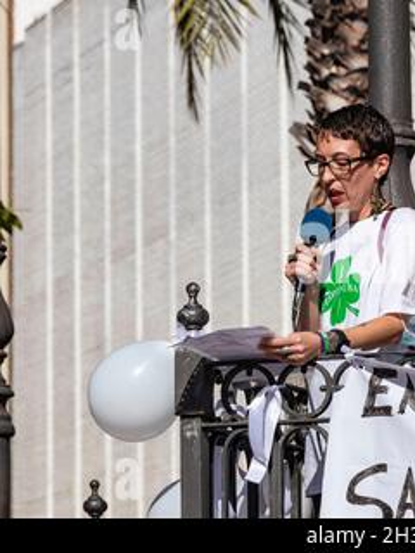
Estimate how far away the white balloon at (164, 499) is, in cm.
1405.5
